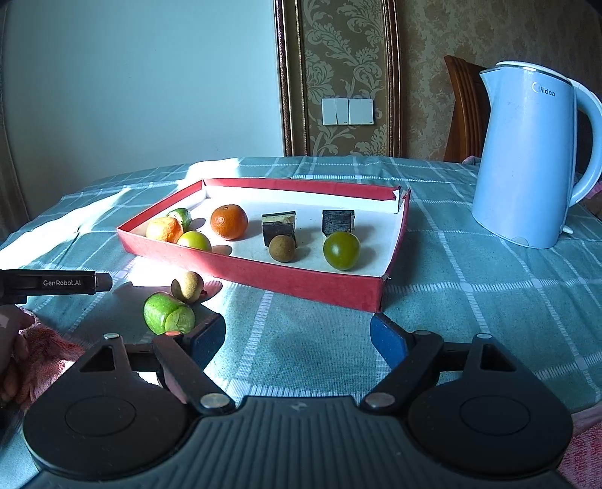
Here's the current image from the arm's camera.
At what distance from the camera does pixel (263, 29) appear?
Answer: 69 centimeters
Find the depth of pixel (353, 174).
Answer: 52 centimeters
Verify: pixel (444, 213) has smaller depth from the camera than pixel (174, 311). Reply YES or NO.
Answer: NO
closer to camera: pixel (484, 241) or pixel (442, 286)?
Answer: pixel (442, 286)
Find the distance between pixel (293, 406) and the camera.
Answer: 5 centimeters
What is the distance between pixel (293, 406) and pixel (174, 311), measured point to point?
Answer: 16 centimeters
